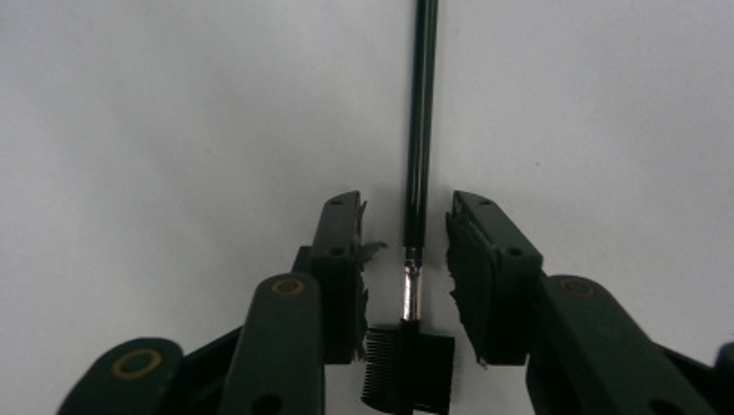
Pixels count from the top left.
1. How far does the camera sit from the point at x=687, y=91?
4.0 in
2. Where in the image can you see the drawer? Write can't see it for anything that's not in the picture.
can't see it
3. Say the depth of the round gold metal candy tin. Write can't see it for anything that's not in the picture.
can't see it
